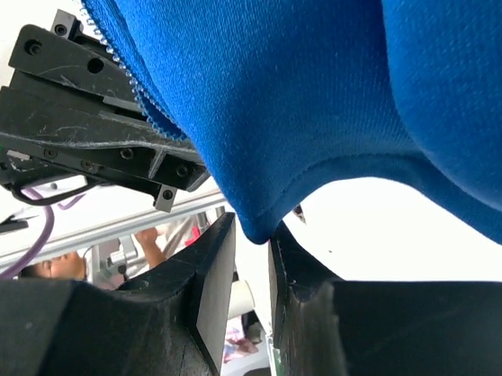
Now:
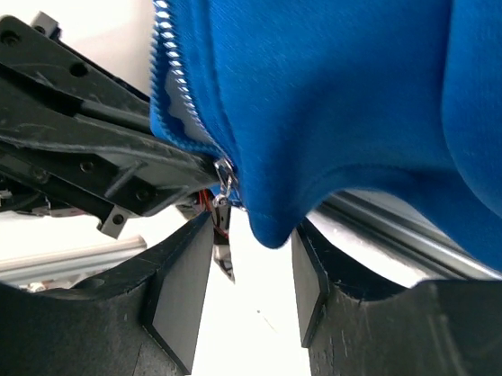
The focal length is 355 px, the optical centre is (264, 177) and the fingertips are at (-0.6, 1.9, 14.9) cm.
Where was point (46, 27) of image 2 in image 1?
[66, 23]
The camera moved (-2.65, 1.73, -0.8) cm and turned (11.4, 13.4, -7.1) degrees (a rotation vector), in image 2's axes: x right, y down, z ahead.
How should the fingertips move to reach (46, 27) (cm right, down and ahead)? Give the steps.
Match in image 1: (66, 23)
Lens distortion: small
Corrected for the turn = (66, 23) rotated by (-11.4, -13.4, 7.1) degrees = (-20, 53)
Parallax in x = -20 - 46 = -66 px
Pixels from centre = -20 - 264 = -284 px
Depth = (focal length * move right - pixels from centre * move ahead) / parallax = (355 * (-2.65) - (-284) * (-0.8)) / (-66) = (-940.75 - 227.2) / (-66) = -1167.95 / (-66) = 17.7 cm
Right of the camera ~ -11.1 cm
Down from the camera ~ -7.6 cm
From the fingertips = (right, down, depth) - fingertips = (-11.1, -7.6, 17.7) - (-0.6, 1.9, 14.9) = (-10.5, -9.5, 2.8) cm
If I closed now, would that point be between the fingertips? no
